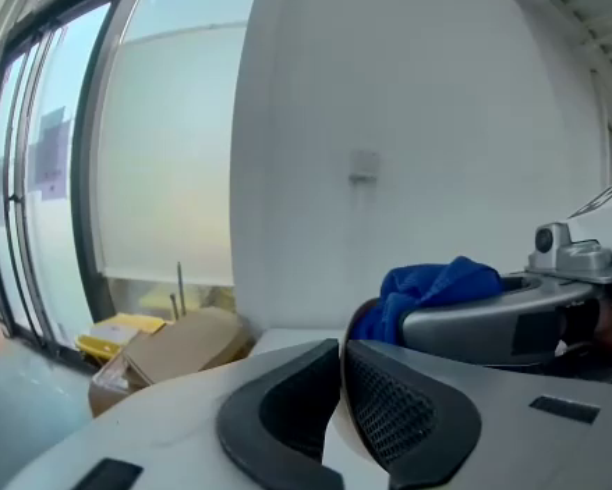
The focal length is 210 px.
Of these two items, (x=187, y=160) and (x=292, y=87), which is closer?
(x=292, y=87)

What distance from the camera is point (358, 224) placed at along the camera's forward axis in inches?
23.61

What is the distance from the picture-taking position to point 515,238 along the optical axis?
61.7cm

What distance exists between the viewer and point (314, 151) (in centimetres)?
55.1

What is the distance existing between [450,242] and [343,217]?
0.388 m

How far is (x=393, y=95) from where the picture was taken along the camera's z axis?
51.0 cm

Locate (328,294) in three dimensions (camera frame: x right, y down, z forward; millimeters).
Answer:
(67, 153, 638)

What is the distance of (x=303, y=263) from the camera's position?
619mm

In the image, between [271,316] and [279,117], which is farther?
[271,316]

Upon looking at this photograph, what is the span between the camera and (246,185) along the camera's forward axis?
54.9cm

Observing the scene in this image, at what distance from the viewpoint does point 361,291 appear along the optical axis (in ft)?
2.089

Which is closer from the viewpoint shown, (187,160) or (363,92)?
(363,92)

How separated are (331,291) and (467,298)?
55.7cm

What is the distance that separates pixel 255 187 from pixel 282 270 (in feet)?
0.814

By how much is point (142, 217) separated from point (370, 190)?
3.358 feet

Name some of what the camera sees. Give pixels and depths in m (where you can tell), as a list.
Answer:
- cloth (437, 288): 0.097 m
- bowl (357, 480)

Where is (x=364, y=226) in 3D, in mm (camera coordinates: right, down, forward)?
(172, -56, 600)

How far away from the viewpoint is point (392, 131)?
1.764ft
